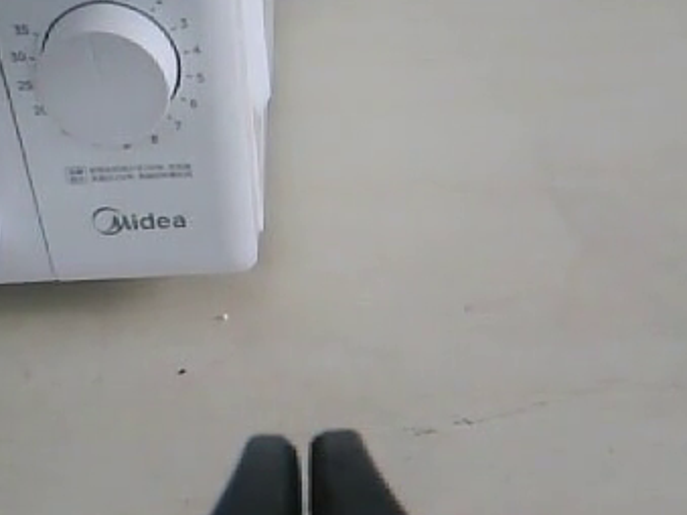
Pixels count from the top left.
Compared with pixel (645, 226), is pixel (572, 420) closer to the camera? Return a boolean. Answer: True
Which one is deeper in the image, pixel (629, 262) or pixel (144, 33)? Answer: Pixel (629, 262).
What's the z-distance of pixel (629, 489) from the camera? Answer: Approximately 13.0 inches.
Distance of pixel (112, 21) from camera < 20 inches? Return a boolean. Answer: True
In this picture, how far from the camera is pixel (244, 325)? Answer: Approximately 15.6 inches.
